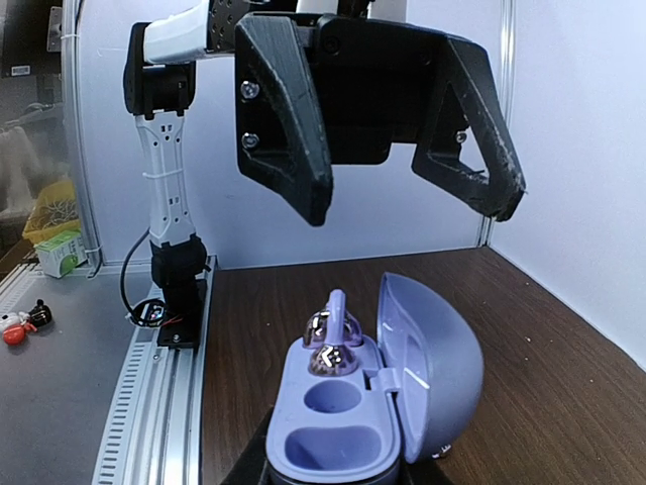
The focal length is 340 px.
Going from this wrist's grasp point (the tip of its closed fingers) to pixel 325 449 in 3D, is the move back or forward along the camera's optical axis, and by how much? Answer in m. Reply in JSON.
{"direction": "back", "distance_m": 0.031}

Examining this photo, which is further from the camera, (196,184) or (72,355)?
(196,184)

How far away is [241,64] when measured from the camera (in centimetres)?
10.8

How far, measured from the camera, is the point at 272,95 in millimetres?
94

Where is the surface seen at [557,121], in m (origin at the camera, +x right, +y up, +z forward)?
(0.508, 0.262, 0.608)

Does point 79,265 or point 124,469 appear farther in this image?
point 79,265

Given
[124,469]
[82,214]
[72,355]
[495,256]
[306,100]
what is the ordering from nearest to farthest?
[306,100] → [124,469] → [72,355] → [82,214] → [495,256]

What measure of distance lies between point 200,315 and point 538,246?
2.444ft

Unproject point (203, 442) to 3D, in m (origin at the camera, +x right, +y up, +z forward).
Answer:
(-0.144, -0.234, 0.332)

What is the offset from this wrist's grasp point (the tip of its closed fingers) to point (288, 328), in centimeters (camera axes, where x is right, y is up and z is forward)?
(-6.6, -8.9, 44.8)

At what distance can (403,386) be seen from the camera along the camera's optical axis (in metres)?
0.072

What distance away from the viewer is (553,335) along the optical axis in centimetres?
51.2

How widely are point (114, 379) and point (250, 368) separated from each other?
0.205 metres

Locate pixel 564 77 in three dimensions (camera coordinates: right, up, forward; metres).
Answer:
(0.514, 0.353, 0.560)

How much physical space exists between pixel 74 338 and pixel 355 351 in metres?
0.589

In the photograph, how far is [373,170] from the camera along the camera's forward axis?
755mm

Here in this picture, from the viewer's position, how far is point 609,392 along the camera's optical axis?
0.370m

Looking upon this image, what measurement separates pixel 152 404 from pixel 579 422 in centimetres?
57.5

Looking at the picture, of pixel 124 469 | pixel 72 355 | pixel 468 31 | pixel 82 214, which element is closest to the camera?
pixel 124 469

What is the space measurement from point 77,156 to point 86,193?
0.085 metres

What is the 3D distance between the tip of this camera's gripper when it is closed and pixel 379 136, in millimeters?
121

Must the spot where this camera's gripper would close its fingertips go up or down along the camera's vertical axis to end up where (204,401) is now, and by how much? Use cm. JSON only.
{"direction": "down", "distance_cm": 15.3}

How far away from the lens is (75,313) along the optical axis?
0.517 meters

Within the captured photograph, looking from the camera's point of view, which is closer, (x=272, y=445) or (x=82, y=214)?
(x=272, y=445)

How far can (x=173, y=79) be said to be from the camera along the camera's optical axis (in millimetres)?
390

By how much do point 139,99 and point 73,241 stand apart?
1.611ft

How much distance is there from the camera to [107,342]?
0.464 metres
